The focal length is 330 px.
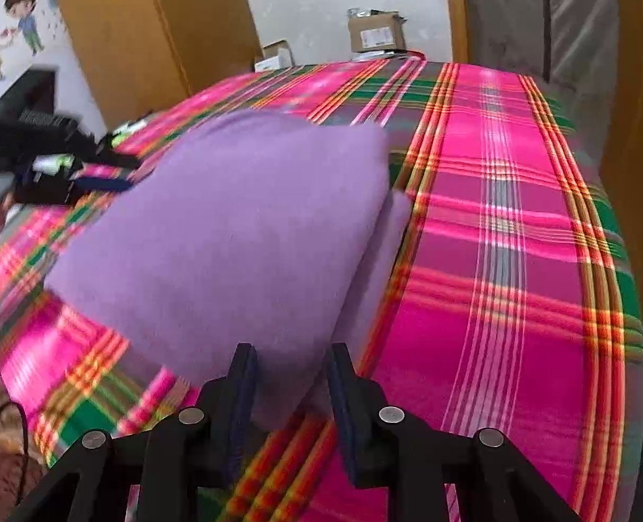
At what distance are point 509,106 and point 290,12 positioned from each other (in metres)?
1.399

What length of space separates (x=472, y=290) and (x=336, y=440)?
0.107 metres

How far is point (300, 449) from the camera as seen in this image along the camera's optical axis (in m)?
0.126

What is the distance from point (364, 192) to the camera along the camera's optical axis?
18.4 cm

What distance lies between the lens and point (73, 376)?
162 mm

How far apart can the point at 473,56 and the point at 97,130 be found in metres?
2.047

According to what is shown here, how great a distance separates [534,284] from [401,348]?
92mm

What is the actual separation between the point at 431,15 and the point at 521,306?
139.4cm

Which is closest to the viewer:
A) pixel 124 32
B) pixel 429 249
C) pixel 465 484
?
pixel 465 484

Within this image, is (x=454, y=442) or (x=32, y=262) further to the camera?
(x=32, y=262)

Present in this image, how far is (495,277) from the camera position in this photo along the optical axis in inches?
6.80

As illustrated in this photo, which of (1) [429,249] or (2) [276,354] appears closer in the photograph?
(2) [276,354]

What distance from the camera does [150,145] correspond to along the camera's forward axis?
46.2 centimetres

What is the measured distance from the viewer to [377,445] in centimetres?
7.2

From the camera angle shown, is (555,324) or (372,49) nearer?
(555,324)

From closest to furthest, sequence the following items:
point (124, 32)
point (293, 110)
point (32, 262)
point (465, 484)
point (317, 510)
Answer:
point (465, 484) → point (317, 510) → point (32, 262) → point (293, 110) → point (124, 32)

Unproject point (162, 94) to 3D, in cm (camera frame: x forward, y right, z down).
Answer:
(119.5, -68.9, -74.8)

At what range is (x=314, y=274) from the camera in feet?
0.493

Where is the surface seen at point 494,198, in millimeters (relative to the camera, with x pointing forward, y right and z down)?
(223, 133, -48)

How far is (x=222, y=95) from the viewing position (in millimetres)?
599

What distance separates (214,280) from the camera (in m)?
0.148

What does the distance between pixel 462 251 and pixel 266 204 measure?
12.2 cm

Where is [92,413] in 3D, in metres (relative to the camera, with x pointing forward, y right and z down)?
(0.142, -0.133, 0.090)
